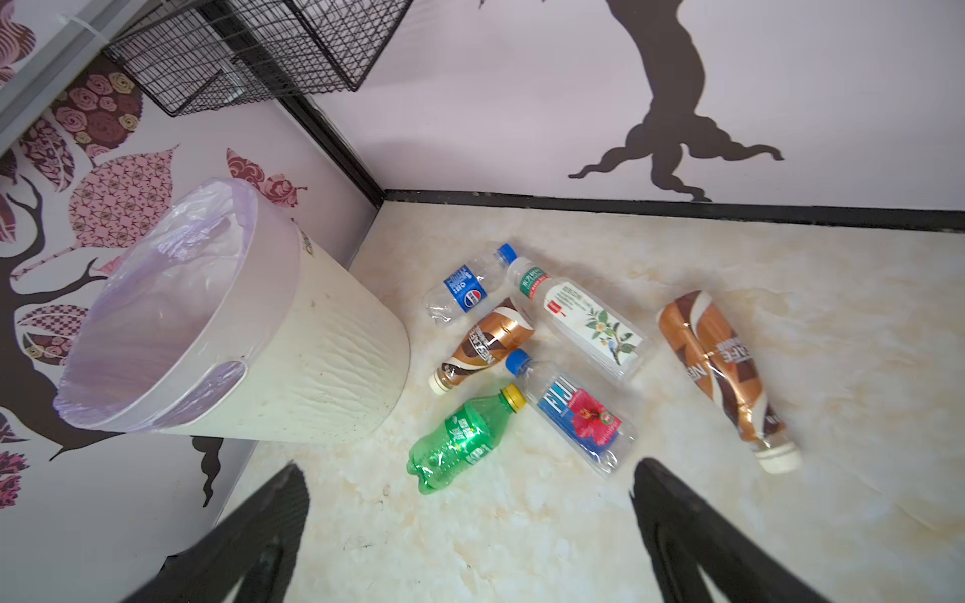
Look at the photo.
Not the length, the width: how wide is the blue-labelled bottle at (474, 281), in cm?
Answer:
5.6 cm
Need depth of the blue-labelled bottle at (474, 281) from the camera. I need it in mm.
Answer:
497 mm
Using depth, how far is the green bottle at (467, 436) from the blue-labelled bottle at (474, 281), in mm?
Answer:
200 mm
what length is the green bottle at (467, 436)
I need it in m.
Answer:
0.154 m
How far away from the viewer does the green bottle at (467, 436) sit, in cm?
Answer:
39.2 cm
